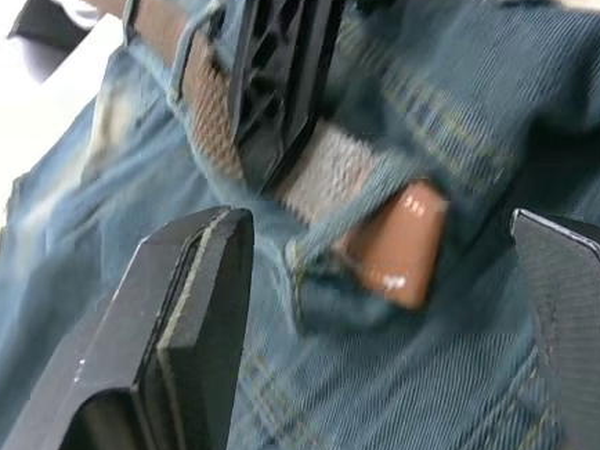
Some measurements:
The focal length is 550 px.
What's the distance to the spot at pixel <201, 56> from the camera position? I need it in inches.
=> 9 inches
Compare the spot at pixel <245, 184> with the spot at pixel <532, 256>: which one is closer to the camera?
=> the spot at pixel <532, 256>
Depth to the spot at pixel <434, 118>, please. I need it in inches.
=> 6 inches
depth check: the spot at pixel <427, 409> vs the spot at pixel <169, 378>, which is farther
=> the spot at pixel <427, 409>
